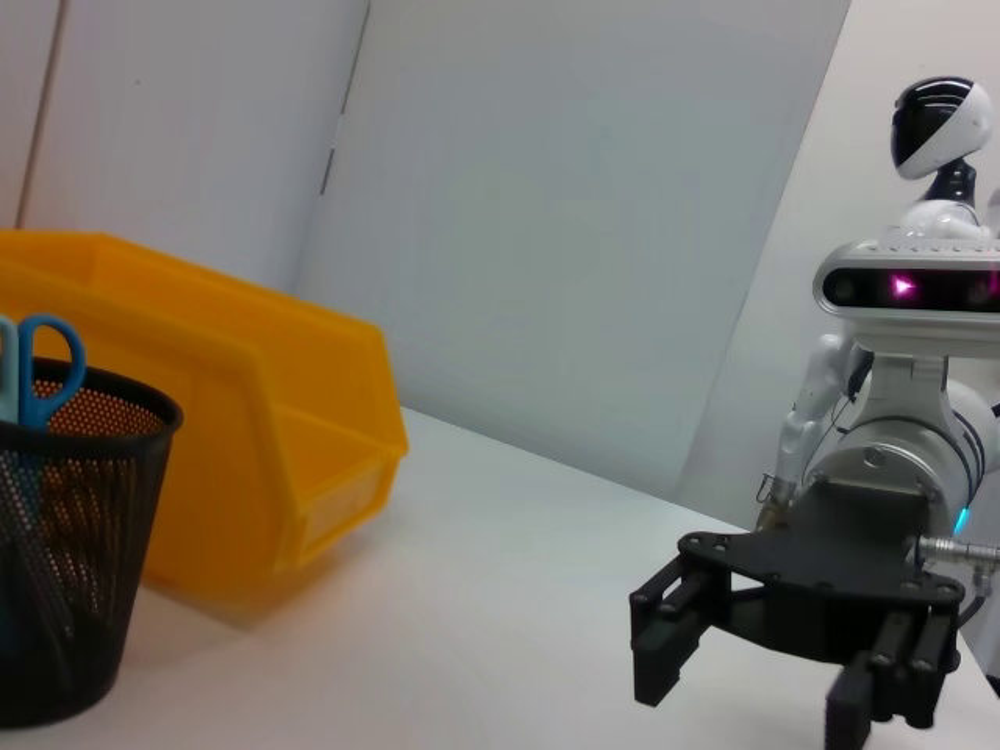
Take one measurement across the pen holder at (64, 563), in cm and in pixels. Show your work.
True size ≈ 12.1 cm
Edge pixels: (91, 367), (91, 705)
Size in the image = 705 - 367 = 338 px
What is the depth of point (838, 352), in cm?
222.7
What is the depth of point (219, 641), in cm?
40.3
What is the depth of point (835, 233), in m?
2.516
